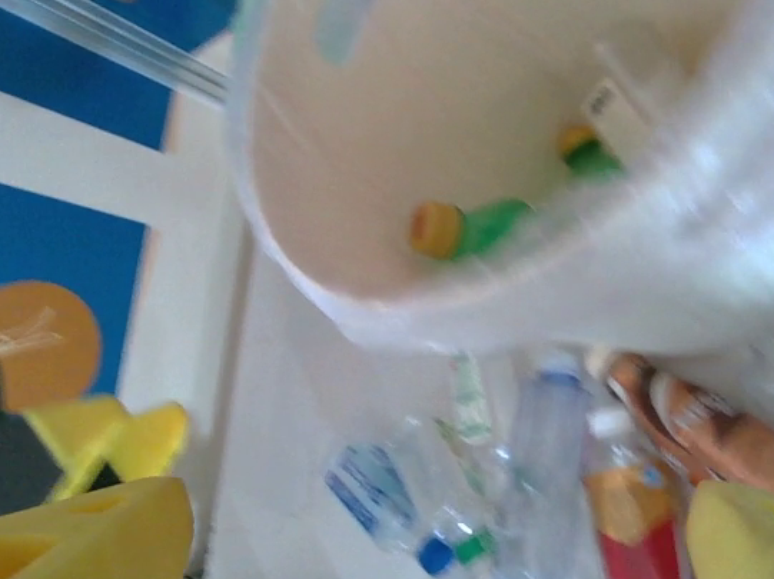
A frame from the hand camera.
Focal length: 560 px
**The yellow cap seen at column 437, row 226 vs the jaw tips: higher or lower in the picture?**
In the picture, the yellow cap seen at column 437, row 226 appears higher than the jaw tips.

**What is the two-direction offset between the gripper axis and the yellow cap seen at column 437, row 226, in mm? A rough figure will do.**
The in-plane displacement from the gripper axis to the yellow cap seen at column 437, row 226 amounts to 1 millimeter left and 39 millimeters down.

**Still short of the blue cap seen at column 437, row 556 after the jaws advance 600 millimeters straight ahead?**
no

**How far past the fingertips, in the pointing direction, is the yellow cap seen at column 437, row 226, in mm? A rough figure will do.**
261 millimeters or so.

